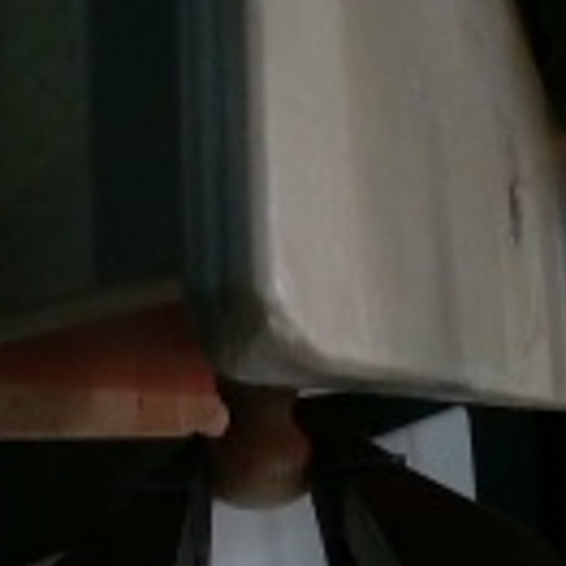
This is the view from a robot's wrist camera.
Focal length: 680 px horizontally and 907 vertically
Q: Who is nearer to the camera, the spot at pixel x=6, y=2 or the spot at pixel x=200, y=464?
a. the spot at pixel x=200, y=464
b. the spot at pixel x=6, y=2
A: b
Q: Who is nearer to the camera, the spot at pixel x=429, y=511 or the spot at pixel x=19, y=447?
a. the spot at pixel x=19, y=447
b. the spot at pixel x=429, y=511
A: b
Q: Has the spot at pixel x=2, y=481 got more than 9 centimetres of space between it and the camera?
a. No
b. Yes
A: b
Q: the depth at the spot at pixel x=6, y=468?
a. 33 centimetres
b. 70 centimetres
c. 7 centimetres
d. 16 centimetres
A: d
Q: Need depth of the spot at pixel x=45, y=455 from the camera.
a. 4 centimetres
b. 8 centimetres
c. 16 centimetres
A: c
Q: Distance between the spot at pixel x=200, y=464 and the spot at pixel x=45, y=455 please
a. 6 centimetres
b. 3 centimetres
A: a
